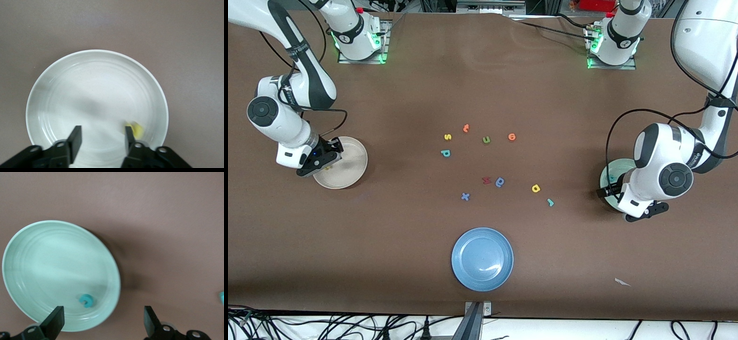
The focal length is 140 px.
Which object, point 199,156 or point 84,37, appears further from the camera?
point 199,156

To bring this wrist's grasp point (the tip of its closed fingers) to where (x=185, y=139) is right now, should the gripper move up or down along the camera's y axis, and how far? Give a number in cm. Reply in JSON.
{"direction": "down", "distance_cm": 3.2}

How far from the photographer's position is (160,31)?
194mm

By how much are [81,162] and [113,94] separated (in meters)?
0.12

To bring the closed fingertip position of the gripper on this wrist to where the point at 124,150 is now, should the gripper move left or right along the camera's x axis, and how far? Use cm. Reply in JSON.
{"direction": "right", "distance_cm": 3.0}

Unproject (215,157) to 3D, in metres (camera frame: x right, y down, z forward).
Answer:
(0.174, 0.123, 0.229)

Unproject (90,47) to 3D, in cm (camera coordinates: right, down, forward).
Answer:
(-3.2, -5.4, 19.7)

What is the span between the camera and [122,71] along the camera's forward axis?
0.20 metres

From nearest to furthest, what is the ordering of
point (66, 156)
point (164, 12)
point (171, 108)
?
point (66, 156)
point (164, 12)
point (171, 108)

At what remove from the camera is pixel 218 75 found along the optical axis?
20.6cm

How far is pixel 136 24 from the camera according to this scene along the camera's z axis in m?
0.19

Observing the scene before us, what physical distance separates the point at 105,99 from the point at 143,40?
0.337ft

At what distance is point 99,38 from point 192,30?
135 millimetres

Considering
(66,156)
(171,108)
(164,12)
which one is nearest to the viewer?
(66,156)

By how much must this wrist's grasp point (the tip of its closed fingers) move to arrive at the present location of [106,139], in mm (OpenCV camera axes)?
(1, 29, 52)

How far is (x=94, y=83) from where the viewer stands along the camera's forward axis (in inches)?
7.91

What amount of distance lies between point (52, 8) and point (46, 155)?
0.18 m

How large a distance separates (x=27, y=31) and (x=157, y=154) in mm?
221

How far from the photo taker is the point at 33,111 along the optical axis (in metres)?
0.19

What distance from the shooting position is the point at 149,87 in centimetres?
19.3

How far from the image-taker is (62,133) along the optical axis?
8.39 inches

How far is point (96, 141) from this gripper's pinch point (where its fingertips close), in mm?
63

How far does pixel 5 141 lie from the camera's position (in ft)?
0.72

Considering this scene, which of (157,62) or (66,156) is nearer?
(66,156)

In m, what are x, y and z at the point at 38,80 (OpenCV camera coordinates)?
(-0.100, -0.006, 0.180)

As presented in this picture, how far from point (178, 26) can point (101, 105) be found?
16.2 centimetres
